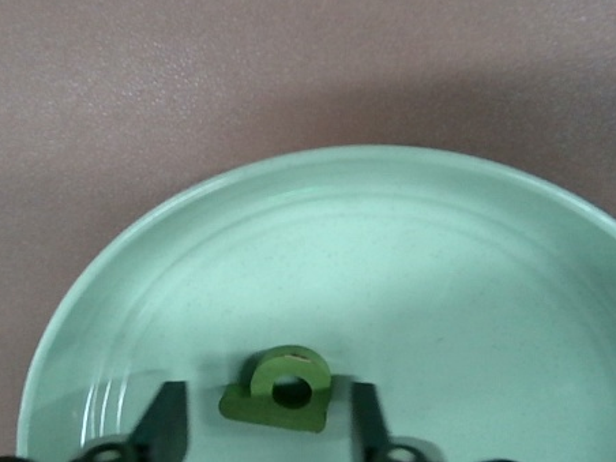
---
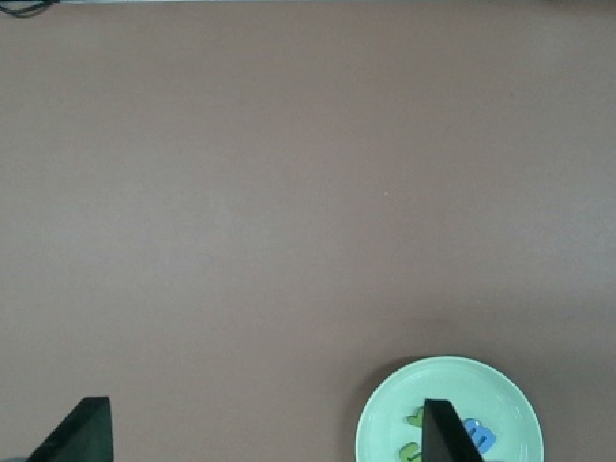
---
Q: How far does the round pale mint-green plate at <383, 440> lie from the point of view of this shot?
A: 59.2 cm
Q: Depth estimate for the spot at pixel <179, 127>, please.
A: 63.2 cm
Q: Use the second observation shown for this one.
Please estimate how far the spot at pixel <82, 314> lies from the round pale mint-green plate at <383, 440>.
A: 37.7 cm
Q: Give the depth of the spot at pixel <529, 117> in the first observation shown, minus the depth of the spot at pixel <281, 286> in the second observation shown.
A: -46.6 cm
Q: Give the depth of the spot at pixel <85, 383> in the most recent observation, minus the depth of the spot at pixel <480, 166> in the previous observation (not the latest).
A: 48.9 cm
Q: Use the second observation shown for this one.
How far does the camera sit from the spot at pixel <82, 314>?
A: 61.7 cm
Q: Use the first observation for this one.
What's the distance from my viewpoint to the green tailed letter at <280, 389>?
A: 15.9 cm
